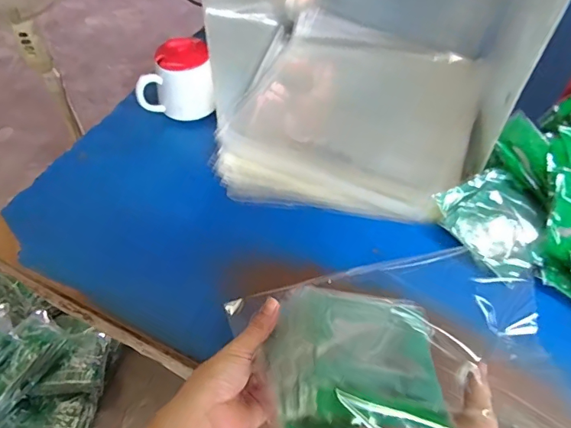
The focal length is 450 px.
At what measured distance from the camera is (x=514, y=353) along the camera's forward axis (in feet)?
1.309

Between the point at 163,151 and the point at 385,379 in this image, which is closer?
the point at 385,379

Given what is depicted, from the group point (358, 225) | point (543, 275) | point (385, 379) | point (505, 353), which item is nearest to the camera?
point (385, 379)

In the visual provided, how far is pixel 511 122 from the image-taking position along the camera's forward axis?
588mm

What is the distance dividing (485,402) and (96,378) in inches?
40.19

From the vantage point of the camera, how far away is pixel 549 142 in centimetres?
56.8

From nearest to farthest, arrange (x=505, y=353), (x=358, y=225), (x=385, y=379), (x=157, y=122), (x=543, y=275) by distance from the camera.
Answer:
(x=385, y=379) < (x=505, y=353) < (x=543, y=275) < (x=358, y=225) < (x=157, y=122)

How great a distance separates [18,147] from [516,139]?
1841 millimetres

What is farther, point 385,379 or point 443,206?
point 443,206

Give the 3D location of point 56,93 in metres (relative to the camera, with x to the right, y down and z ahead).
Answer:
(-0.659, -0.342, 1.282)

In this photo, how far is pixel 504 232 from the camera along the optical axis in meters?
0.555

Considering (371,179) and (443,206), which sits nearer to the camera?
(443,206)

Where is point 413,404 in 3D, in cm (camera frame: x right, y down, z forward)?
(9.5, 14.3, 33.1)

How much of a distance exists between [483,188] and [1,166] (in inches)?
71.70

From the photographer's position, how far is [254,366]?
0.429m

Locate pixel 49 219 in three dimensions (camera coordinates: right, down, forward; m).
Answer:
(-0.337, 0.009, 0.617)

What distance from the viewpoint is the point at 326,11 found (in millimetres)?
817

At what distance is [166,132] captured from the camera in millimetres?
731

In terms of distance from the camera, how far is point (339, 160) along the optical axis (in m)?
0.675

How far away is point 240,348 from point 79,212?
38.5 cm

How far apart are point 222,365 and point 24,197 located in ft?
1.389

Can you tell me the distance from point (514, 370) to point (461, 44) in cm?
58.0

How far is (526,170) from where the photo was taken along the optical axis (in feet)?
1.887
